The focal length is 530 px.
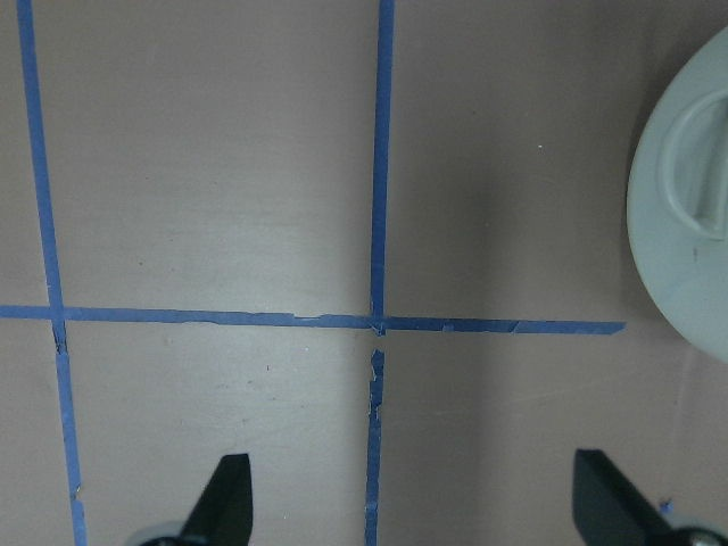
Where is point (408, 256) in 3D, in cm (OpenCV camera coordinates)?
(2.9, -1.1, 37.8)

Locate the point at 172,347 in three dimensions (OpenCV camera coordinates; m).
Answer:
(-0.147, 0.056, 0.392)

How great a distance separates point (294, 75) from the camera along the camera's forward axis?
35.0cm

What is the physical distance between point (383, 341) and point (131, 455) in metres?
0.22

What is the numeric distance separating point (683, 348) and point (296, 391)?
11.55 inches

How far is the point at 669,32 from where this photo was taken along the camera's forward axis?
345 mm

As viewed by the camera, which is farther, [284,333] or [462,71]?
[284,333]

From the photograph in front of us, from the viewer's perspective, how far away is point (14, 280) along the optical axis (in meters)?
0.38

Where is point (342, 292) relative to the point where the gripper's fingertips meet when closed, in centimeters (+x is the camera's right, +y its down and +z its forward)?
(-3.1, -4.3, 22.3)

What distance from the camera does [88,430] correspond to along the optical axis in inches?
16.03

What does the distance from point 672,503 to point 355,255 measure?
328mm

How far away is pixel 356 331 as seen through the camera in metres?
0.39

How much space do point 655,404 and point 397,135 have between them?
0.28 m

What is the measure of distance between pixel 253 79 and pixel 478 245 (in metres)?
0.19

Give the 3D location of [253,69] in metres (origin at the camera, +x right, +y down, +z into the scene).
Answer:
(-0.077, -0.134, 0.349)

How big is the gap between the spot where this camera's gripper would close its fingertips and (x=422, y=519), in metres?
0.30

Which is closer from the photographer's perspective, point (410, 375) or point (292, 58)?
point (292, 58)

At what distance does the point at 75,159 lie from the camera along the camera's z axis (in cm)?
36.1

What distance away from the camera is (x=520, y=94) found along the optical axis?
35.3cm

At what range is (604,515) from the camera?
0.13m

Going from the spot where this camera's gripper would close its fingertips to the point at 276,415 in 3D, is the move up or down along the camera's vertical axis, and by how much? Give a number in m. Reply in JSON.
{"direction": "down", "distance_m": 0.052}

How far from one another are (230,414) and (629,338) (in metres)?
0.31

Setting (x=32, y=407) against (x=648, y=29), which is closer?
(x=648, y=29)

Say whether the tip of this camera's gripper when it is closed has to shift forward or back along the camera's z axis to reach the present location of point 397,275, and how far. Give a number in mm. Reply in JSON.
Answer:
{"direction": "forward", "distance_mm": 221}

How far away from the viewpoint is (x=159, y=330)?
0.39m
